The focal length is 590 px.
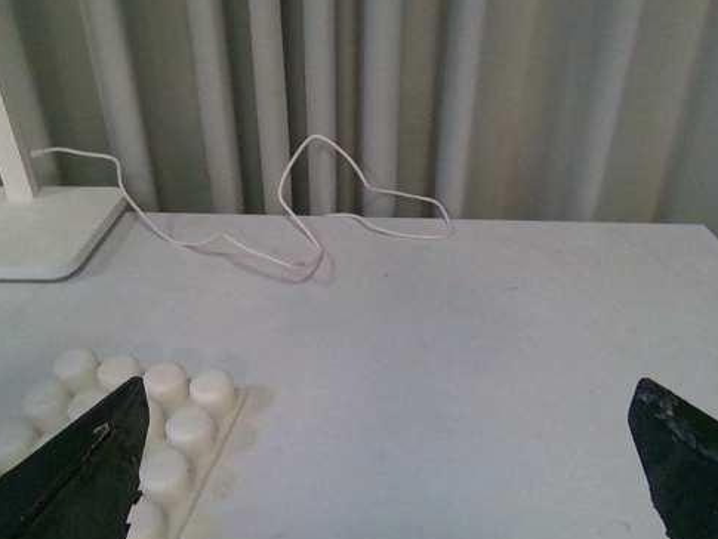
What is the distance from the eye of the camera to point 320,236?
0.554 metres

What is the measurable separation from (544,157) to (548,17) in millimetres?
137

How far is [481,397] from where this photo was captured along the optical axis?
37.9 centimetres

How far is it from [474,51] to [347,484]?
38.7cm

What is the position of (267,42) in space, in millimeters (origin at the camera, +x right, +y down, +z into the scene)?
(-82, -204, 521)

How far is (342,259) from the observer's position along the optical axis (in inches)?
20.40

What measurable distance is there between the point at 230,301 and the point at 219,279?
35 millimetres

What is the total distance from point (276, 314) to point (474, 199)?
0.273m

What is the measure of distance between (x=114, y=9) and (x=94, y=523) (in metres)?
0.547

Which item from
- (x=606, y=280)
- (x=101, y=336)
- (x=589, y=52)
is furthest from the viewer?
(x=589, y=52)

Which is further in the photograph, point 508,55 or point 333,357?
point 508,55

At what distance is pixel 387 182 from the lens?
0.590 meters

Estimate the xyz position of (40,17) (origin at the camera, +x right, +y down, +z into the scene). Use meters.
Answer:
(-0.308, -0.245, 0.548)

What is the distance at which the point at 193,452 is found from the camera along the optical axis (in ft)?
1.035

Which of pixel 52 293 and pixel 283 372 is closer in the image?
pixel 283 372

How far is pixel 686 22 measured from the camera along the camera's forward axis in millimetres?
543

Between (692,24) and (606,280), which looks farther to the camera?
(692,24)

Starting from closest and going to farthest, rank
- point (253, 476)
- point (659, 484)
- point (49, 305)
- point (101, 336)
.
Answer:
point (659, 484)
point (253, 476)
point (101, 336)
point (49, 305)

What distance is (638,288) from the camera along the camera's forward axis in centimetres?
48.8

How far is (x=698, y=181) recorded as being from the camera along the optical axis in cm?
61.6

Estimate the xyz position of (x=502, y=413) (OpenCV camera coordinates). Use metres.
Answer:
(0.088, 0.088, 0.367)

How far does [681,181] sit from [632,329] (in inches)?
10.63

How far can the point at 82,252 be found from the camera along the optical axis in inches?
19.49
